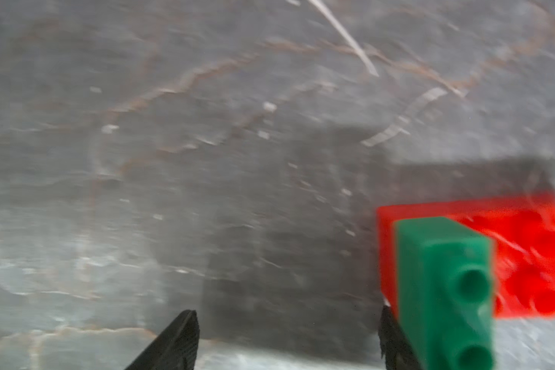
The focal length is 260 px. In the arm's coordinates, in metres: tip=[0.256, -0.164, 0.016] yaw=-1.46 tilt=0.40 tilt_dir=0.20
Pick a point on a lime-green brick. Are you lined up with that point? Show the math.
Lime-green brick: pixel (451, 249)
Spot straight below the gripper: (289, 316)
Gap right in the image ≈ 0.038 m
Gap up in the image ≈ 0.039 m
Image right, in the arm's axes = (cos(yaw), sin(yaw)) = (cos(-1.46), sin(-1.46)) = (0.111, -0.994)
Image up, in the arm's axes = (-sin(yaw), cos(yaw)) = (0.994, 0.111)
Move = gap right × image right + gap up × image up = 0.038 × (0.111, -0.994) + 0.039 × (0.994, 0.111) = (0.043, -0.033) m
Target = tip + move = (0.256, -0.164) + (0.043, -0.033) = (0.299, -0.197) m
Length of the move = √(0.043² + (-0.033)²) = 0.054 m
Lined up (within 0.02 m)? 0.054 ≥ 0.02, so no
